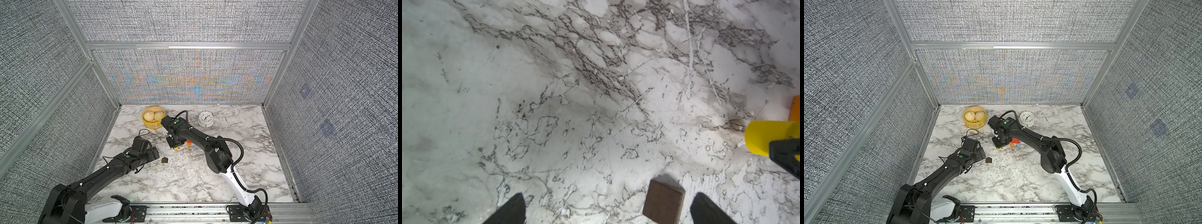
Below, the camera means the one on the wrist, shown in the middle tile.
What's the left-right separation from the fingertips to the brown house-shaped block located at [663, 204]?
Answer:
right: 49 mm
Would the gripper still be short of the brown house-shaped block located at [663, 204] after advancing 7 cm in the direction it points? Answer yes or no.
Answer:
no
